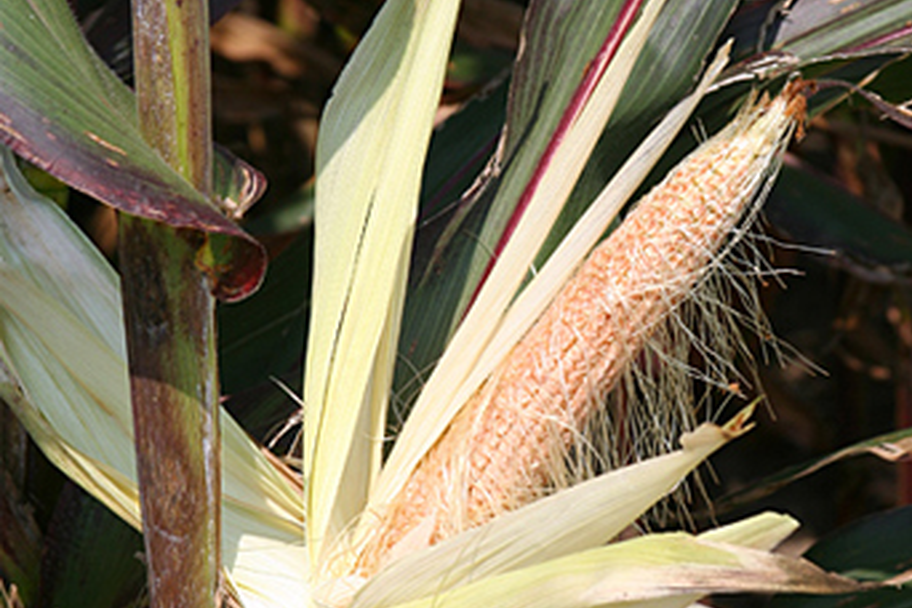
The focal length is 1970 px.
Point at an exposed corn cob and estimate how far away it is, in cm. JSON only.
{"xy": [590, 337], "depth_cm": 52.3}
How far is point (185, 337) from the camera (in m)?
0.478
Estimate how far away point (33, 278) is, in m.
0.528
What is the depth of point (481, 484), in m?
0.525
